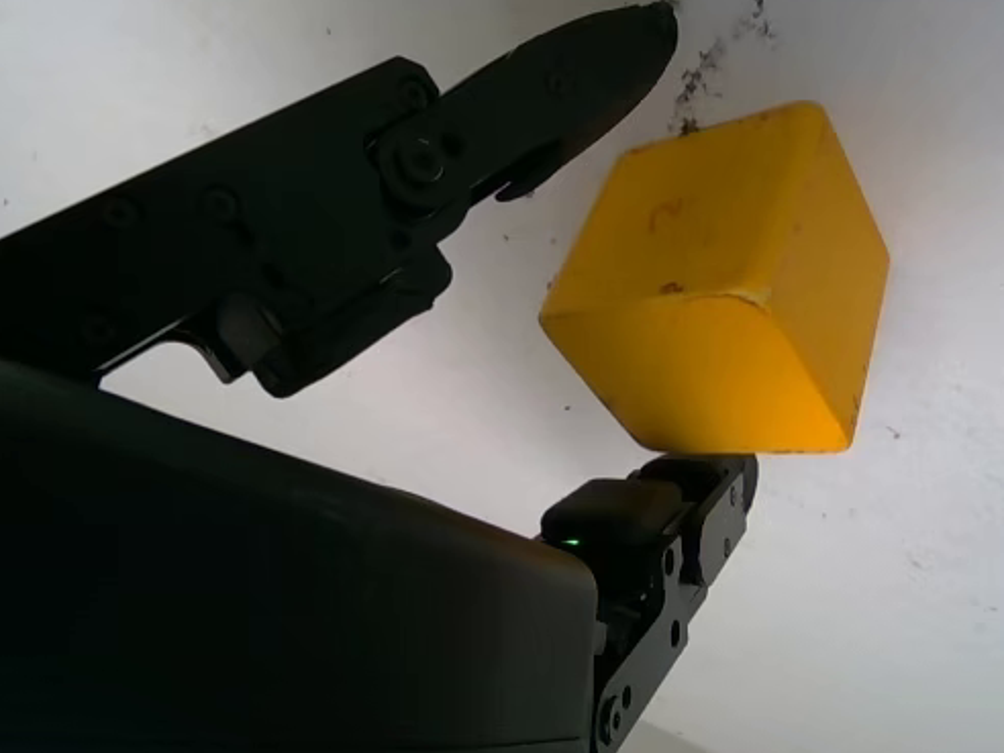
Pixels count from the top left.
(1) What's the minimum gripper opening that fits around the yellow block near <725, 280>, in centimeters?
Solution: 6.9 cm
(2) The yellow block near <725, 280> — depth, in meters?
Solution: 0.128 m
